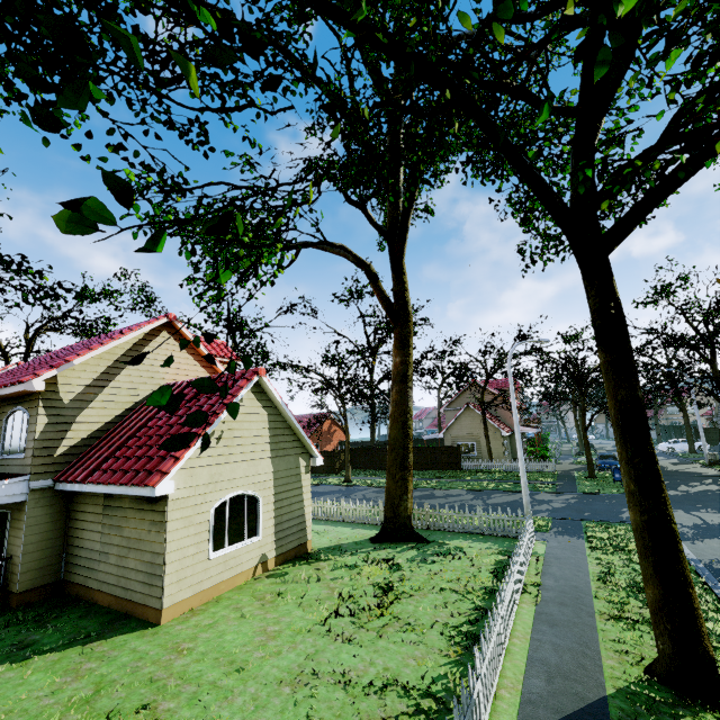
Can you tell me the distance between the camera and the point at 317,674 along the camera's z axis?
666 centimetres

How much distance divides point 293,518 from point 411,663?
7143 millimetres

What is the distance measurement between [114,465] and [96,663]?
15.3 feet

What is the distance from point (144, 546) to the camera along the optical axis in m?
9.38

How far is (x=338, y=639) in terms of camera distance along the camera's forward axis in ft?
25.4

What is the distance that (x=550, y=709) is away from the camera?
225 inches

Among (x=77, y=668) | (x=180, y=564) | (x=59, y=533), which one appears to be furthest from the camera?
(x=59, y=533)

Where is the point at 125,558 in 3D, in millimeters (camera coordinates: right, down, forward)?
(-6332, 5360, 9719)

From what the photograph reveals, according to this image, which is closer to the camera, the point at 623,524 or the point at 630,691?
the point at 630,691

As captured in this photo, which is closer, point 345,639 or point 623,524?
point 345,639

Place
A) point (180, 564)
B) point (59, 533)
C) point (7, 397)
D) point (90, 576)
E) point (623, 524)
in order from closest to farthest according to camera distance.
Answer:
point (180, 564), point (90, 576), point (59, 533), point (7, 397), point (623, 524)

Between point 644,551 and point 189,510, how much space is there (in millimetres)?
10315

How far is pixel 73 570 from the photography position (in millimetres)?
10867

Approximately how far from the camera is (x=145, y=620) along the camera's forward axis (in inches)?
354

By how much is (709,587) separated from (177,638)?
13548 millimetres

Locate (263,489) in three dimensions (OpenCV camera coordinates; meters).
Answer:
(-3.24, 4.37, 12.11)

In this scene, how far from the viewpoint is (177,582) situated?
30.0 feet

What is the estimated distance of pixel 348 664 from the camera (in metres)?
6.91

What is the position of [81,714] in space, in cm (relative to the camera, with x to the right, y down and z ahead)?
(-463, 590, 599)

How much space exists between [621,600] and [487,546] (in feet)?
15.9

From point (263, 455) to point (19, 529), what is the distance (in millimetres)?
7170

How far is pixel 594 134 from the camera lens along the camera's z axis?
26.1 feet

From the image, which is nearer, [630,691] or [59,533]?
[630,691]
